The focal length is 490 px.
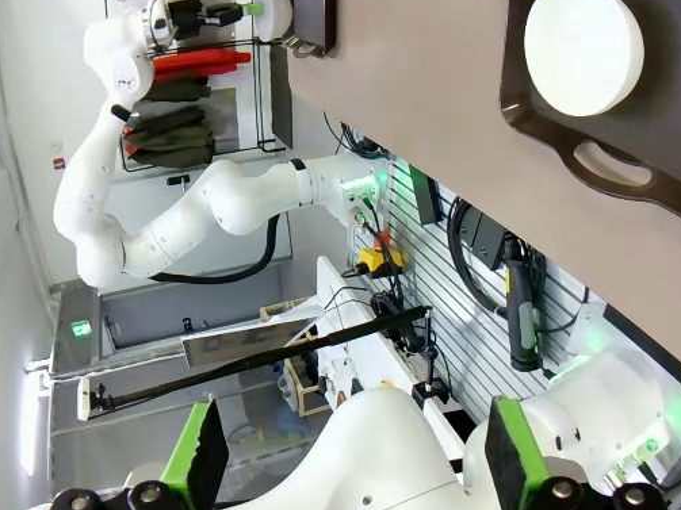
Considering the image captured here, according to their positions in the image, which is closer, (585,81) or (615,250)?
(585,81)

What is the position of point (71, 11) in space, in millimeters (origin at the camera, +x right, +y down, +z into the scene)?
(-2016, -1841, 2977)

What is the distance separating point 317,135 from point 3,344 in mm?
2852

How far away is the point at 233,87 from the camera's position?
3964mm

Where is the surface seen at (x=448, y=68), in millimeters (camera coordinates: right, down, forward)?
(136, -237, 581)

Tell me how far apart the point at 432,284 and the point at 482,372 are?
22.1 cm

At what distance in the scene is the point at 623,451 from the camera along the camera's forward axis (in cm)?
47.6

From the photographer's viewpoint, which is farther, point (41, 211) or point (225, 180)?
point (41, 211)

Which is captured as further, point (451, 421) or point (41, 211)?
point (41, 211)

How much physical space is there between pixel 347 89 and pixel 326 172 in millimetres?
285

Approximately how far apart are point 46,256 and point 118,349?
1.220 metres

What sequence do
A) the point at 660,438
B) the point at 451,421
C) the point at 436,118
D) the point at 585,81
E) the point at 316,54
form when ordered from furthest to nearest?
the point at 451,421, the point at 316,54, the point at 436,118, the point at 660,438, the point at 585,81

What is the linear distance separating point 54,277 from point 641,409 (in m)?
4.777

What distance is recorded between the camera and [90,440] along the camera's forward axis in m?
3.203

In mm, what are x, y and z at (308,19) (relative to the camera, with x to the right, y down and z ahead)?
(-68, -487, 935)

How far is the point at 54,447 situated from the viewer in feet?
10.197

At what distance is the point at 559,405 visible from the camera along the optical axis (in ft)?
1.689

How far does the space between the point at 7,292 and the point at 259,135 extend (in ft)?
8.329

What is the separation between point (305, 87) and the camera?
110.5 centimetres

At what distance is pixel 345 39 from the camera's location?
838mm

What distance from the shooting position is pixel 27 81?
3.142m

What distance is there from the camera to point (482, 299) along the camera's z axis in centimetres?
86.1

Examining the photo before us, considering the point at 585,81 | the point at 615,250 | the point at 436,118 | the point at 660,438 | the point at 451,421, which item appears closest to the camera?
the point at 585,81
